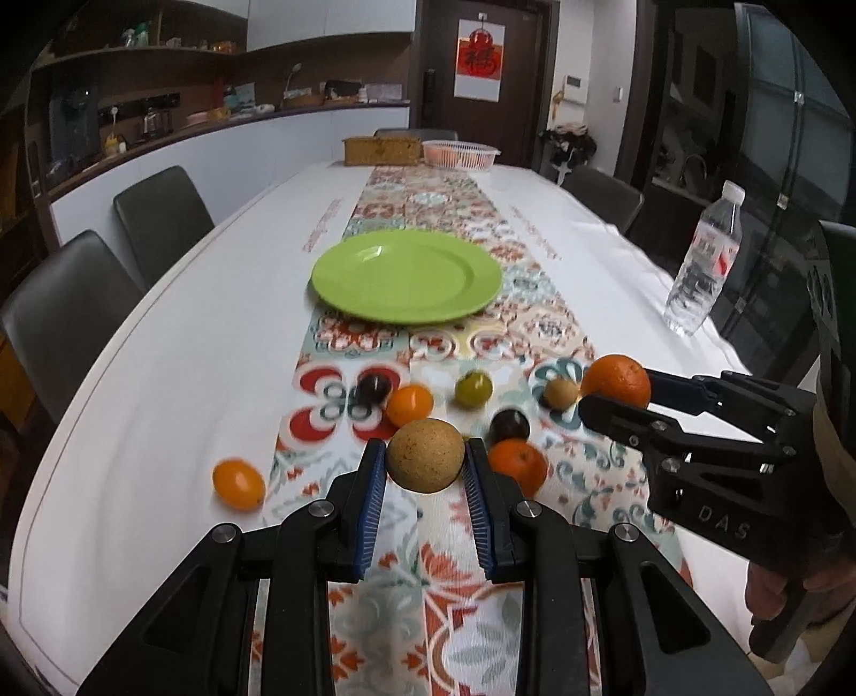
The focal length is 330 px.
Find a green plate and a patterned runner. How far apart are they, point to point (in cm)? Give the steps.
Green plate: pixel (390, 276), depth: about 37.9 cm
Patterned runner: pixel (426, 627), depth: about 13.7 cm
Difference in the image plane: about 24.9 cm
Depth difference = 37.9 - 13.7 = 24.2 cm
Straight-line distance = sqrt(difference in the image plane^2 + depth difference^2) = sqrt(24.9^2 + 24.2^2) = 34.7 cm
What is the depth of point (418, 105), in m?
1.748
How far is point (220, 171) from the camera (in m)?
1.107
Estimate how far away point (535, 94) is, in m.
1.704
